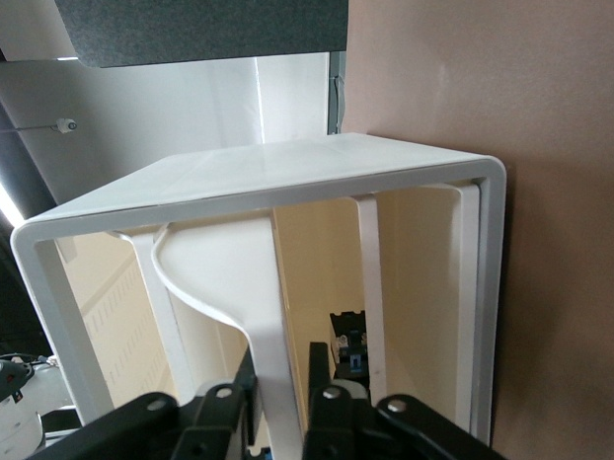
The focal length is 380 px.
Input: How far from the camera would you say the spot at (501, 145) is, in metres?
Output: 0.248 metres from the camera.
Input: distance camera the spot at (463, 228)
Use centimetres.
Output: 25.3 centimetres or so.
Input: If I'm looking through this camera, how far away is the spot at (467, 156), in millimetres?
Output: 238 millimetres.
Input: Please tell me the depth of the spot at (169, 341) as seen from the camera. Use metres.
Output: Depth: 0.237 metres.
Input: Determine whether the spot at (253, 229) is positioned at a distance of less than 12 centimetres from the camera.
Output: no
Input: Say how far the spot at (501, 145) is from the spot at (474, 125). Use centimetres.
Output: Roughly 3.7 centimetres.
